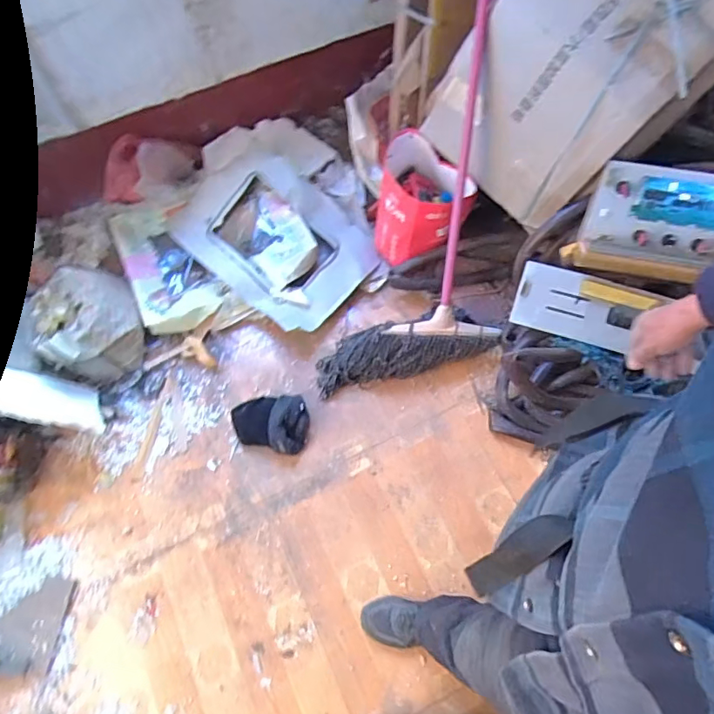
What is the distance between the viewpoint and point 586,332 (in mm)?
1356

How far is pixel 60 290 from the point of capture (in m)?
1.376

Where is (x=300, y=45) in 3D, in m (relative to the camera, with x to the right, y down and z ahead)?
(-0.173, -0.960, 1.541)

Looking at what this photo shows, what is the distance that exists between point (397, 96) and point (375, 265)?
1.609ft

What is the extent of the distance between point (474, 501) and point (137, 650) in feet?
3.051

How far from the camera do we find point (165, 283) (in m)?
1.511

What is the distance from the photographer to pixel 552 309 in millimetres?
1363

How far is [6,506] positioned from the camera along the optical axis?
1305 mm

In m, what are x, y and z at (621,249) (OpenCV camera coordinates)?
(0.672, -0.273, 1.271)

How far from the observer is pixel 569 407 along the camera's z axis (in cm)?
141.1

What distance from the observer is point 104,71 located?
1400 mm

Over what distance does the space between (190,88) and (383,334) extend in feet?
3.226

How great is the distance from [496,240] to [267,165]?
2.398 ft

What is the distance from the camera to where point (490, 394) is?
1.490 metres

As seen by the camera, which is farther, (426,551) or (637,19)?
(426,551)

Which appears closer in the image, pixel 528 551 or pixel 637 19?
pixel 528 551

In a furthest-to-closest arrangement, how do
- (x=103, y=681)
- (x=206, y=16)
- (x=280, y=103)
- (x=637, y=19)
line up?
(x=280, y=103), (x=206, y=16), (x=103, y=681), (x=637, y=19)

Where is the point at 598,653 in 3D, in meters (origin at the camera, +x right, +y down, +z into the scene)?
(0.139, 0.171, 0.288)

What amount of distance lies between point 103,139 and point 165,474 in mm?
1005

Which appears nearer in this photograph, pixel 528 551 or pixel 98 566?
pixel 528 551

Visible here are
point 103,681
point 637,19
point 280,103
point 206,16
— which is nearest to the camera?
point 637,19

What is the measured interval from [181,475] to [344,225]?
2.968 ft

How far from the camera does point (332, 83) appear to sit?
1.678m
